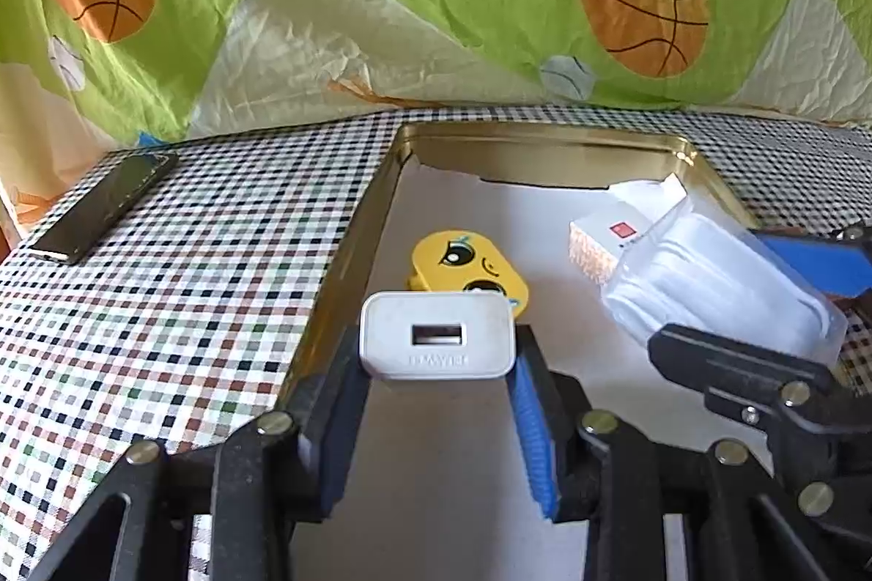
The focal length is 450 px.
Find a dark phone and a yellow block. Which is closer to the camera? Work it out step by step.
Dark phone: at (77, 231), depth ~ 27.3 cm
Yellow block: at (451, 261), depth ~ 19.0 cm
Comparison: 19.0 < 27.3
Closer to the camera: yellow block
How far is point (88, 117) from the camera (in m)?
0.362
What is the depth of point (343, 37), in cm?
37.2
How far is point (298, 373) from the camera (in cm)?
13.4
